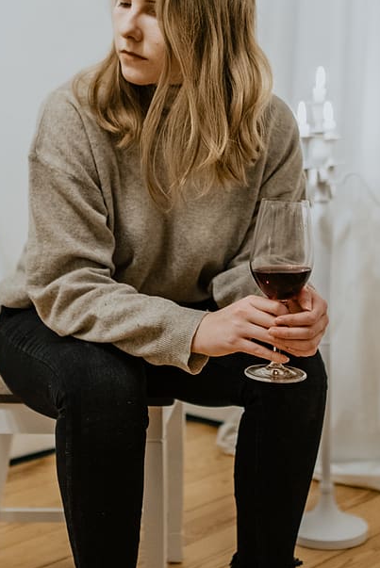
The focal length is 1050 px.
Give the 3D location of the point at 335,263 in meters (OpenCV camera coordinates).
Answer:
(0.34, -0.05, 2.46)

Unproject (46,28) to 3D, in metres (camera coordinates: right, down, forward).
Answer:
(-0.35, -0.63, 2.52)

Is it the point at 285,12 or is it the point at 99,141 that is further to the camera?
the point at 285,12

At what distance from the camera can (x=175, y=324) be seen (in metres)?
1.33

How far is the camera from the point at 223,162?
1486 mm

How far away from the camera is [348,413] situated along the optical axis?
2.47 metres

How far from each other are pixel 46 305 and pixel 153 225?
8.1 inches

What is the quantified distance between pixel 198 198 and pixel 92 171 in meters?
0.16

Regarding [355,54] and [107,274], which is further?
[355,54]

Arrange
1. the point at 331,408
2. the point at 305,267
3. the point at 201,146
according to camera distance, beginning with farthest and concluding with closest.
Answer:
1. the point at 331,408
2. the point at 201,146
3. the point at 305,267

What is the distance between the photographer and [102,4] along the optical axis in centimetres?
268

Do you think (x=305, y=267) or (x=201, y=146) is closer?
(x=305, y=267)

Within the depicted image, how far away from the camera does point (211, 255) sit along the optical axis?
1.53 metres

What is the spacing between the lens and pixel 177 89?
4.89 feet

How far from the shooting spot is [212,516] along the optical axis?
2.18 metres

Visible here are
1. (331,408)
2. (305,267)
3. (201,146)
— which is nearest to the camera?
(305,267)

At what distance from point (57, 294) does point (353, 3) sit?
53.3 inches

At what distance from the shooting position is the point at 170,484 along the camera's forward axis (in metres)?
1.93

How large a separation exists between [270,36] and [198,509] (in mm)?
1147

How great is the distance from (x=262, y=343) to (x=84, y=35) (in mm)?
1528

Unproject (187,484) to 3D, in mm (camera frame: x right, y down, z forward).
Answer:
(-7, 449, 2385)

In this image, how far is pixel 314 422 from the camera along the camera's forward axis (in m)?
1.39

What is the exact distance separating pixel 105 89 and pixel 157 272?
279mm
